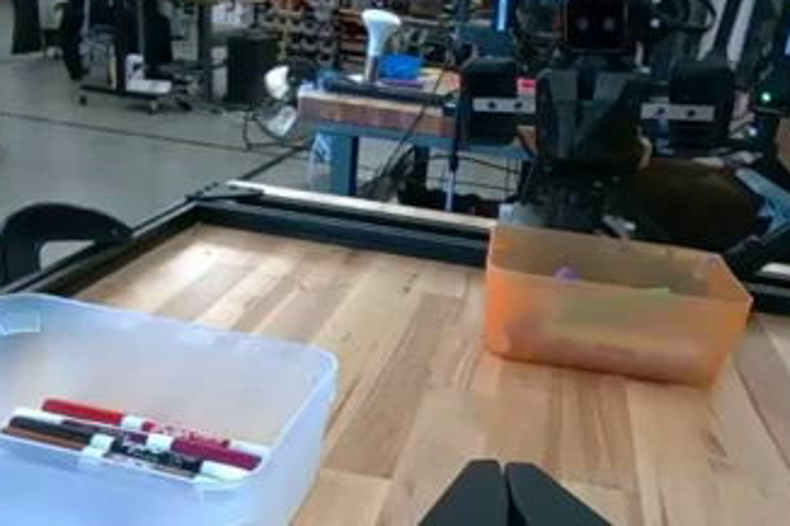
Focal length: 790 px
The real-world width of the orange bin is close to one hundred seventy-eight millimetres.
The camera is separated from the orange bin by five hundred forty-three millimetres.
